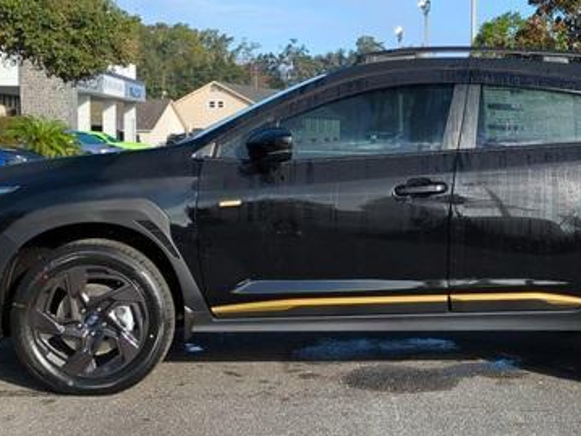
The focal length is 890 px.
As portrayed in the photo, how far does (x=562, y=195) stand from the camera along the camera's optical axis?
186 inches

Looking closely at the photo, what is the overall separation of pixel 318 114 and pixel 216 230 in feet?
2.83

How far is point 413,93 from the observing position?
194 inches

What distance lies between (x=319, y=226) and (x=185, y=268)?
76 centimetres

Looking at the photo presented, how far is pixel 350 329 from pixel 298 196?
79cm

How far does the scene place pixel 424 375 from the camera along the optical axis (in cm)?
521

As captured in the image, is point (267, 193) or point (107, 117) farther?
point (107, 117)

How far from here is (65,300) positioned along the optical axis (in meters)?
4.91

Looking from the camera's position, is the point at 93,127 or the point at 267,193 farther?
the point at 93,127

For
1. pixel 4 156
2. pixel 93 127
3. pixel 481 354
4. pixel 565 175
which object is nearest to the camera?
pixel 565 175

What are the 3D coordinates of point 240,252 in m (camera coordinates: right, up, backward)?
(-0.27, -0.18, -4.80)

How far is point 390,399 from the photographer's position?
477 cm

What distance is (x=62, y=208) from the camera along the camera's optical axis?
484 cm

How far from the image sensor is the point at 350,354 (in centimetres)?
575

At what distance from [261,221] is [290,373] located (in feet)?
3.50

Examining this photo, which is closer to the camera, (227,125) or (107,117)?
(227,125)

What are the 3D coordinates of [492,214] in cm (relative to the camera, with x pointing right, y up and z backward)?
(110, 2, -473)

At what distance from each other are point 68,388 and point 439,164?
7.70 feet

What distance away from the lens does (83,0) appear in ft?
86.2

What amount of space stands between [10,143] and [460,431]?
2937cm

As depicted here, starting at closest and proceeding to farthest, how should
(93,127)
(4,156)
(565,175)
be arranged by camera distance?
(565,175) < (4,156) < (93,127)

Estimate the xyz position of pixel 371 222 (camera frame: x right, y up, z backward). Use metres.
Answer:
(0.44, -0.03, -4.75)

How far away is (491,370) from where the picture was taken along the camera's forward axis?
17.3 ft
